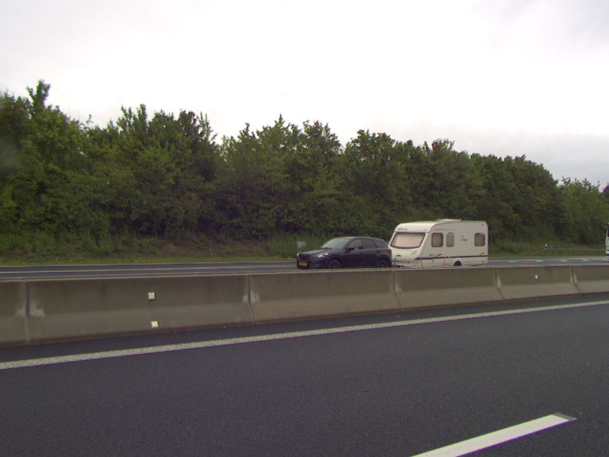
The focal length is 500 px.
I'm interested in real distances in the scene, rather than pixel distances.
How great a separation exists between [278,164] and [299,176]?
556cm

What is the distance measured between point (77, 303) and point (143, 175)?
95.7 feet

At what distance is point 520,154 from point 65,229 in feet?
216

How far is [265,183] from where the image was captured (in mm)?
44277

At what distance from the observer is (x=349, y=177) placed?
48930 millimetres

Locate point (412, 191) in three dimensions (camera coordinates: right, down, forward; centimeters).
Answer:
(1168, -392, 5694)

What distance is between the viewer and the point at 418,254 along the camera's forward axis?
82.3ft

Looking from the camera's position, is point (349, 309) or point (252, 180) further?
point (252, 180)

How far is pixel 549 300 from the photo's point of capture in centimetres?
1233

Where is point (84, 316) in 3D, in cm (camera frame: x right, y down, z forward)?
(-311, 119, 670)

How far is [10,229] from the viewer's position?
88.4ft

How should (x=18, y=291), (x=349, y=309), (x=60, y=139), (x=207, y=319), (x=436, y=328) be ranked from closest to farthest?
(x=18, y=291), (x=207, y=319), (x=436, y=328), (x=349, y=309), (x=60, y=139)

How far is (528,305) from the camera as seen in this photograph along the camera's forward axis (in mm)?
11467

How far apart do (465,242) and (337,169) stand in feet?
79.0

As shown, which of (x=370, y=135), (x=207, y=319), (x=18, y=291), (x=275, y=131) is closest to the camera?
(x=18, y=291)

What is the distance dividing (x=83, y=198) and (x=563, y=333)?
28457 mm

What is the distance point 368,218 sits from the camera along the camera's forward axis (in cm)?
4843

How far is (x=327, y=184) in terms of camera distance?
4273 centimetres

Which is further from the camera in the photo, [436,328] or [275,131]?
[275,131]

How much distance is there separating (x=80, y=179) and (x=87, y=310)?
28.1 m

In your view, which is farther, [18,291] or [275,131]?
[275,131]

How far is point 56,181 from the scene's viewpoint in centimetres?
2955

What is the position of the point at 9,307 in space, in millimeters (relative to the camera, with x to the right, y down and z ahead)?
(-3886, 998, 6145)
